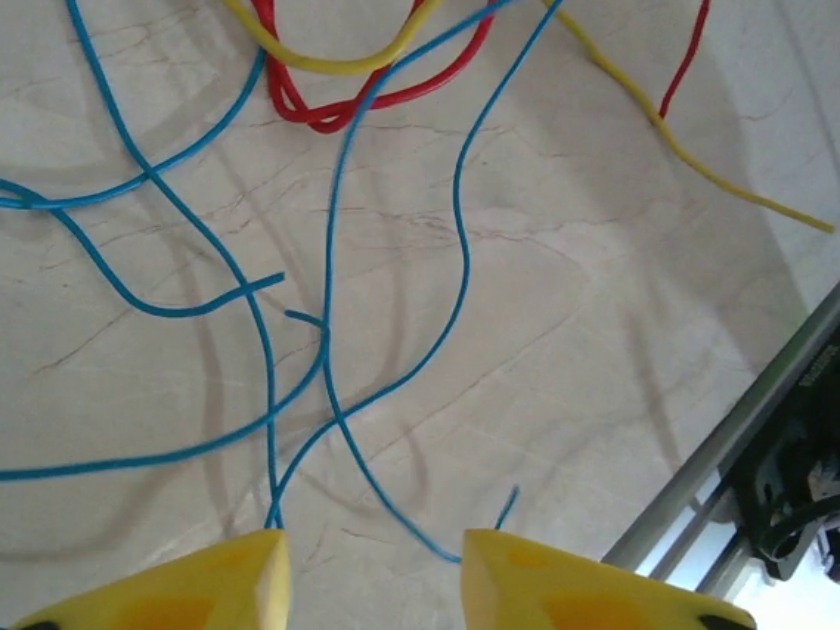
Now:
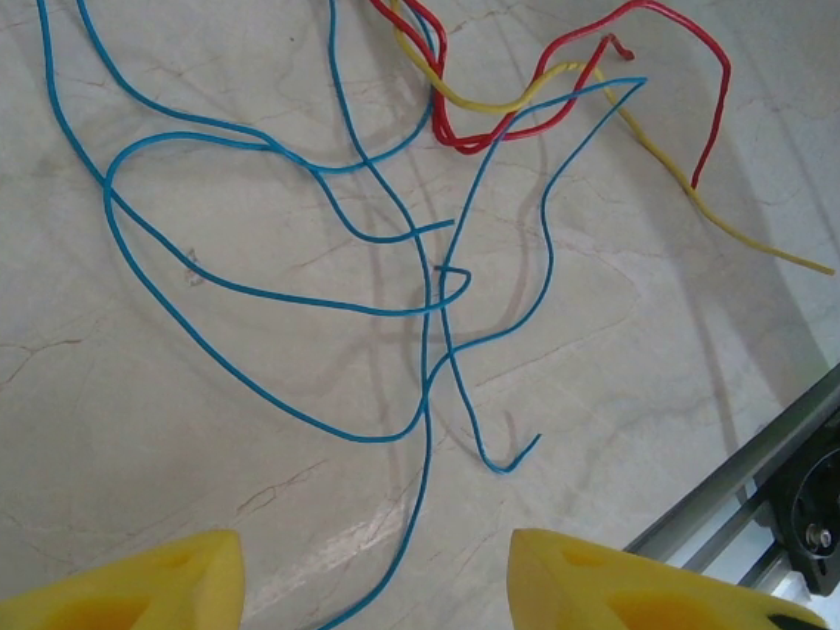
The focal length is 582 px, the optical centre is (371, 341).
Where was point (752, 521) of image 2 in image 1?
[710, 522]
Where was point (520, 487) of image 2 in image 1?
[432, 576]
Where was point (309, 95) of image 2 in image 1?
[33, 66]
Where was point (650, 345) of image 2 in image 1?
[601, 344]
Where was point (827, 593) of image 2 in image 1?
[786, 578]
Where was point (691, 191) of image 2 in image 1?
[659, 121]
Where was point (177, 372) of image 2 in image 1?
out of view
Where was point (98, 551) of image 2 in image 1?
out of view
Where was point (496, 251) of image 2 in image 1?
[384, 265]
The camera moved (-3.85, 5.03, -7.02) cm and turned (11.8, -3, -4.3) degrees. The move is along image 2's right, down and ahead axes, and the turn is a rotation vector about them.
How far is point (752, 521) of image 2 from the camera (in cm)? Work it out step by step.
Match in image 1: (710, 522)
Lens distortion: small
With the camera's turn undone = (710, 522) rotated by (-11.8, 3, 4.3) degrees = (768, 705)
Parallax in y = 705 - 521 = 184 px
Pixels from centre = 705 - 341 = 364 px
Depth = (focal length * move down - pixels from centre * move ahead) / parallax = (582 * 5.03 - 364 * (-7.02)) / 184 = (2927.46 - (-2555.28)) / 184 = 5482.74 / 184 = 29.8 cm
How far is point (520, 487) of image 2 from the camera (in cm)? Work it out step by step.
Match in image 1: (432, 576)
Lens distortion: small
With the camera's turn undone = (432, 576) rotated by (-11.8, 3, 4.3) degrees = (447, 738)
Parallax in y = 738 - 487 = 251 px
Pixels from centre = 738 - 341 = 397 px
Depth = (focal length * move down - pixels from centre * move ahead) / parallax = (582 * 5.03 - 397 * (-7.02)) / 251 = (2927.46 - (-2786.94)) / 251 = 5714.4 / 251 = 22.8 cm
